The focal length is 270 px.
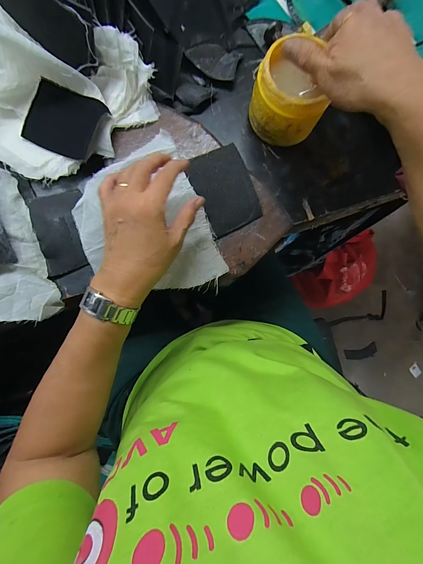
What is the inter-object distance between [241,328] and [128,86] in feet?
1.186

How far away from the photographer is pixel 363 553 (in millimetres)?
138

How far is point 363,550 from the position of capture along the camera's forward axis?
139 millimetres

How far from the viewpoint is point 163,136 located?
1.174 ft

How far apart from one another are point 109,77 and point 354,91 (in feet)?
0.940

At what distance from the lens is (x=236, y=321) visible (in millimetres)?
460

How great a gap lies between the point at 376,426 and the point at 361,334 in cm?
106.2

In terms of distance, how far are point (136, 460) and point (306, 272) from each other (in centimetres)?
85.8

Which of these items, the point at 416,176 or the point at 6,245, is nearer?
the point at 416,176

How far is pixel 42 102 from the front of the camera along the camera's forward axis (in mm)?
351

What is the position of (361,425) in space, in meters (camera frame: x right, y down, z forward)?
(0.111, 0.106, 0.202)

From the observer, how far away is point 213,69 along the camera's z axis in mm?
386

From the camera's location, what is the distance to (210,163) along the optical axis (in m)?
0.359

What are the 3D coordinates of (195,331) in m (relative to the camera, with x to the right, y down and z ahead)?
(-0.024, 0.076, 0.412)

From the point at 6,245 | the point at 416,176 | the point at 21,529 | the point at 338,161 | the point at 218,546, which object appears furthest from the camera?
the point at 338,161

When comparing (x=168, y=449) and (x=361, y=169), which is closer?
(x=168, y=449)

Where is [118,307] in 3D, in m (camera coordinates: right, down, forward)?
(-0.089, 0.024, 0.262)

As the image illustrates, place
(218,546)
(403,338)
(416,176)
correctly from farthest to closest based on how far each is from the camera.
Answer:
(403,338) > (416,176) > (218,546)

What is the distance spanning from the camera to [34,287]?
35.5cm

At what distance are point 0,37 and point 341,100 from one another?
0.364m

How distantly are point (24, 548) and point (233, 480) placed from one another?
6.24 inches

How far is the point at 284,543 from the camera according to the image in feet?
0.496

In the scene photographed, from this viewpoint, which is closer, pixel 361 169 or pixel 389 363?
pixel 361 169
